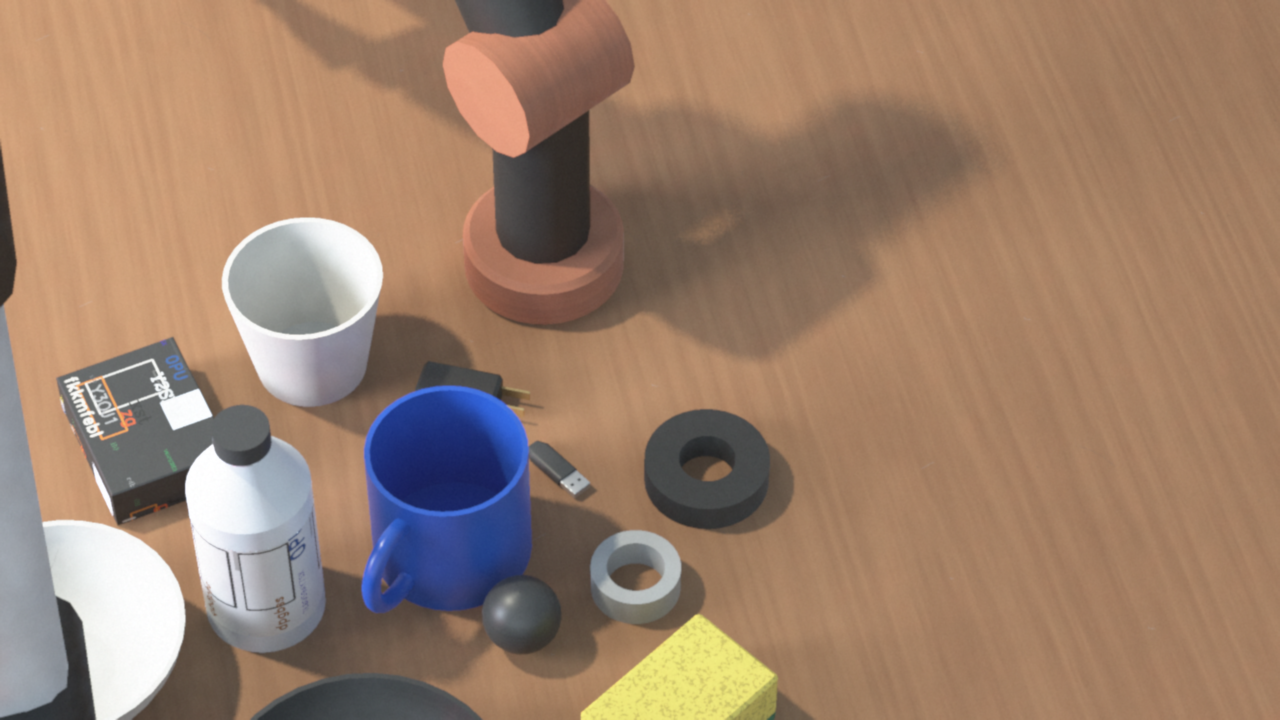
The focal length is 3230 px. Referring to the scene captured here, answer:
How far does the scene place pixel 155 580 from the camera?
1.738 m

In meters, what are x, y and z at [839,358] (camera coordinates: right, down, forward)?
(0.116, -0.001, 1.882)

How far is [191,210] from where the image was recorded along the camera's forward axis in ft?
6.402

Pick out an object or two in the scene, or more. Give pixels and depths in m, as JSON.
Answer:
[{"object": "cup", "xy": [305, 299], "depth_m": 1.880}]

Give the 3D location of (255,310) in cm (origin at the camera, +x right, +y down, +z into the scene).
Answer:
(-22.1, -2.8, 185.9)

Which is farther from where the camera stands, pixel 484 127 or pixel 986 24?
pixel 986 24

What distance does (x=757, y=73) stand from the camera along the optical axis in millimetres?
2026

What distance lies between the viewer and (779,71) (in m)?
2.028

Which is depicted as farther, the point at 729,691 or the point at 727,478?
the point at 727,478

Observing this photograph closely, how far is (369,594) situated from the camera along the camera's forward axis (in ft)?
5.613

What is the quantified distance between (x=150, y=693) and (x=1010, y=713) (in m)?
0.455

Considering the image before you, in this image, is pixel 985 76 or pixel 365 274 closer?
pixel 365 274

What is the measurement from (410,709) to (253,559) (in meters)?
0.114

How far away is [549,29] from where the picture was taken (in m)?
1.760

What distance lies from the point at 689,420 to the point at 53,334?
1.243 feet

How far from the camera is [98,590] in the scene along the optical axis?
5.769 feet

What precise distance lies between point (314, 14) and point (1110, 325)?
546mm

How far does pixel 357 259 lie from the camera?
72.66 inches
